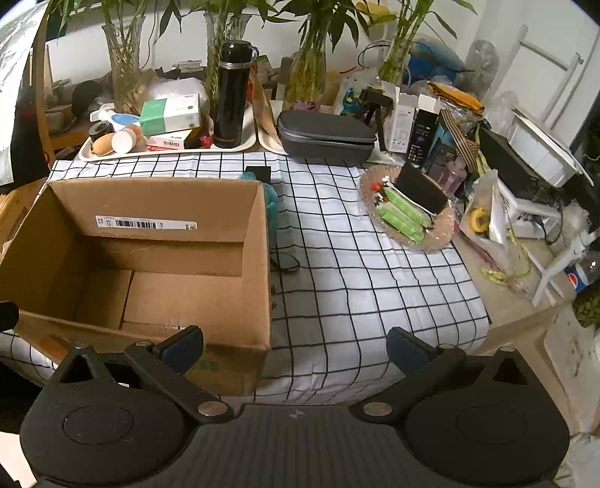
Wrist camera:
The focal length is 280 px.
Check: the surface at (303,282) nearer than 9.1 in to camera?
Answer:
No
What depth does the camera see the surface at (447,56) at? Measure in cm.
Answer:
82.3 cm
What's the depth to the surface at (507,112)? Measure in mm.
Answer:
602 mm
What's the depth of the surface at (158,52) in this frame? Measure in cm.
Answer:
83.5 cm
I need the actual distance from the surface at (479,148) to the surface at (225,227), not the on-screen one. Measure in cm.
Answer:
65.2 cm
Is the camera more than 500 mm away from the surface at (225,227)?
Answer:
No
